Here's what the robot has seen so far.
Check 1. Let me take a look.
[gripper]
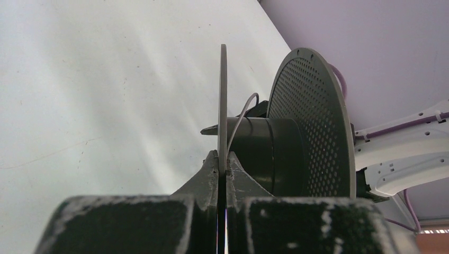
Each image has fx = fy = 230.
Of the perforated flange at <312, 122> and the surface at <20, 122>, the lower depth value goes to the perforated flange at <312, 122>.
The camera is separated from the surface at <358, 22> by 714 millimeters.
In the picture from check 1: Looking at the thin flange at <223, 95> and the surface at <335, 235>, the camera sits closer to the surface at <335, 235>.
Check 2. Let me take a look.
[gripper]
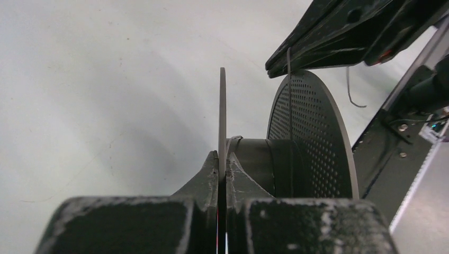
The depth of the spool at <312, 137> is 146 millimeters.
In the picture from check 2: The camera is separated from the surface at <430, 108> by 434 millimeters.
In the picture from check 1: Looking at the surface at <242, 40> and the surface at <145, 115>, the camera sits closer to the surface at <145, 115>.
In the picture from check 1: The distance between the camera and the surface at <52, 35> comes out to 474 millimeters.
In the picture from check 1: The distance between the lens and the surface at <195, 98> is 567 millimeters.
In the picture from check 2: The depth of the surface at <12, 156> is 345 millimeters.
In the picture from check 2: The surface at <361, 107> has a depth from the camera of 461 millimeters.
